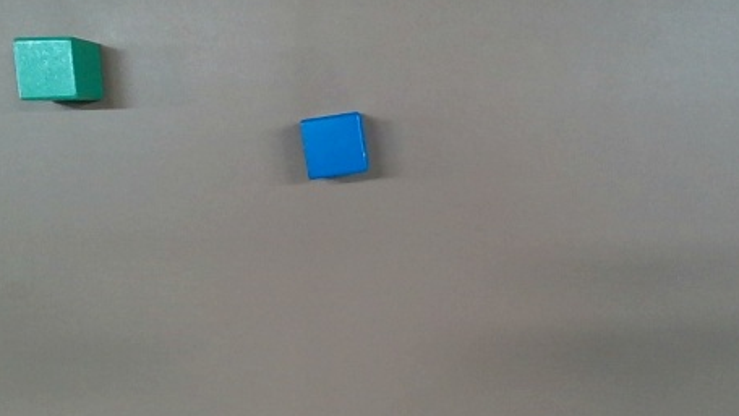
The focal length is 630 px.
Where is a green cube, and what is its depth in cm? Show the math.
Pixel: (57, 67)
Endpoints: (59, 38), (59, 102)
Apparent size = 102 − 38 = 64 px
Actual size ≈ 5.2 cm
Distance = focal length × actual size ÷ apparent size = 630 × 5.2 ÷ 64 = 51.2 cm
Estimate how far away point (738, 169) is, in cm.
56.0
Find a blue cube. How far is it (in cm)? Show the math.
Pixel: (336, 146)
Endpoints: (303, 150), (367, 142)
Apparent size = √((367 − 303)² + (150 − 142)²) = 64 px
Actual size ≈ 5.4 cm
Distance = focal length × actual size ÷ apparent size = 630 × 5.4 ÷ 64 = 53.2 cm
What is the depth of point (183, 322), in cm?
59.2
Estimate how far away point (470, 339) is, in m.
0.590
